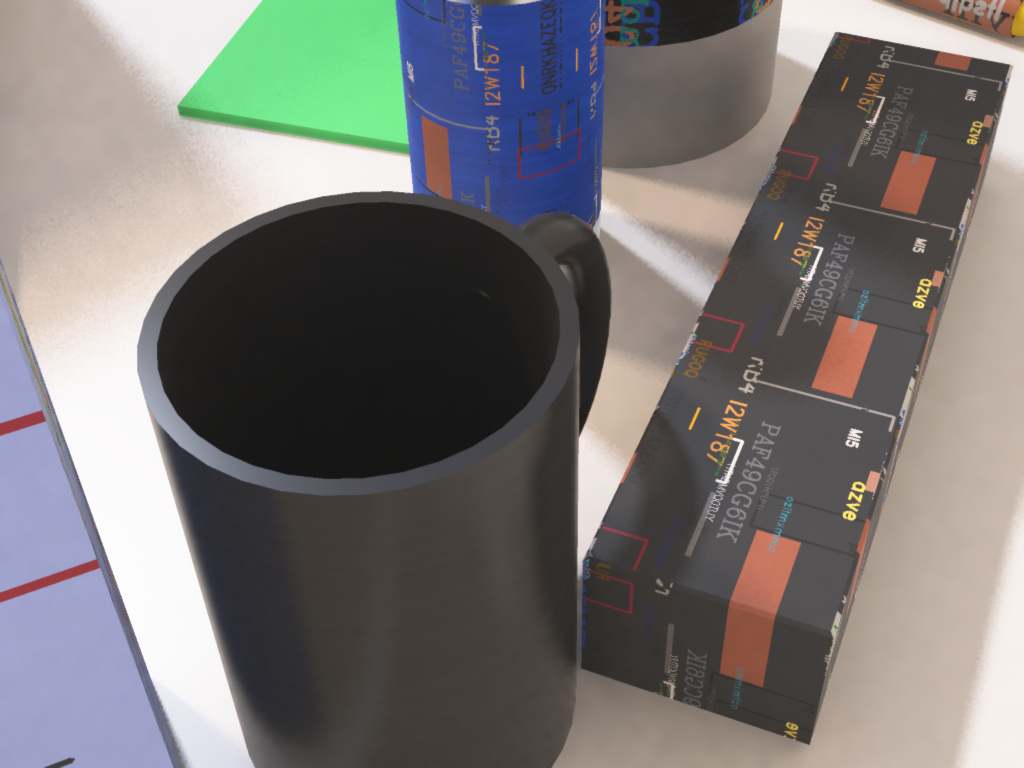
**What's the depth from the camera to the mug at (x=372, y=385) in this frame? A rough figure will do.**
About 277 millimeters.

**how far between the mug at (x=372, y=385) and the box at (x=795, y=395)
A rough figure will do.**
About 88 millimeters.

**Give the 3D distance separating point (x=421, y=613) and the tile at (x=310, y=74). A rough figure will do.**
About 264 millimeters.

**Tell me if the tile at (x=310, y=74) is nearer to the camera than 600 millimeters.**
Yes.

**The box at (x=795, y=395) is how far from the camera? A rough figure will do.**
About 299 millimeters.

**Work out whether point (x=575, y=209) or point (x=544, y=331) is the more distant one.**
Point (x=575, y=209).

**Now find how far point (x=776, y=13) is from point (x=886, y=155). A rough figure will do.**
About 74 millimeters.

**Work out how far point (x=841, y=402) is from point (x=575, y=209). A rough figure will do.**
About 94 millimeters.

